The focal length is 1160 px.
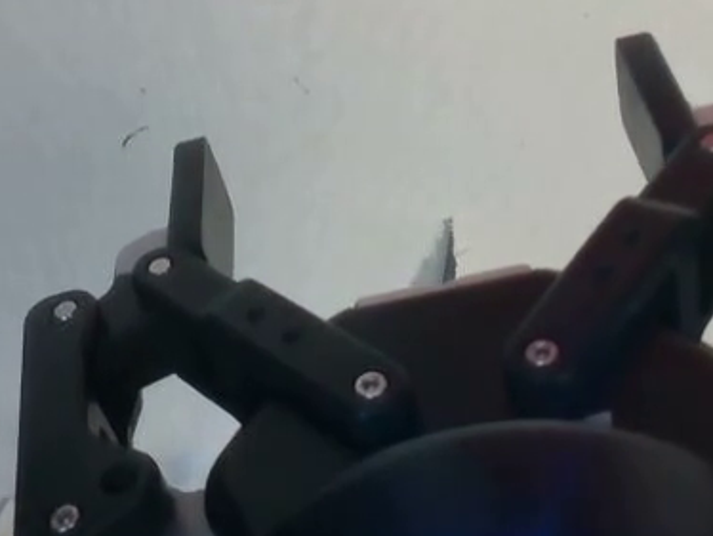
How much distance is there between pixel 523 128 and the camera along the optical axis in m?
0.521

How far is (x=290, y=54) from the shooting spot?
1.589 feet

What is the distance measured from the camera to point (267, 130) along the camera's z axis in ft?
1.677

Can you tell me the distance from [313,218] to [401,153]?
0.055 m

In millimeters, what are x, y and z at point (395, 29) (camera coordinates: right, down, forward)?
(16, -98, 480)

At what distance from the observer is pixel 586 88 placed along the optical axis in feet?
1.670

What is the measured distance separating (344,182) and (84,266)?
13.5 cm

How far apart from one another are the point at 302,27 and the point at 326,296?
0.159 m

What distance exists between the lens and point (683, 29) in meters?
0.492

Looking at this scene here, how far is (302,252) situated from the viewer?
564 mm

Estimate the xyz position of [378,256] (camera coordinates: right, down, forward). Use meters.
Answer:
(0.011, -0.006, 0.570)

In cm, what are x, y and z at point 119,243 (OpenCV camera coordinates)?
(-11.4, -1.2, 55.1)

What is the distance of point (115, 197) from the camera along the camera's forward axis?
53.1 centimetres

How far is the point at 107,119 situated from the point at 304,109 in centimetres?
8.6

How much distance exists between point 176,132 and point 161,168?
0.073 feet

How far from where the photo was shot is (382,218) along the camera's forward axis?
55.3 centimetres

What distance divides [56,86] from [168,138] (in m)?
0.054

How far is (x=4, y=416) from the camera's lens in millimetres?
636
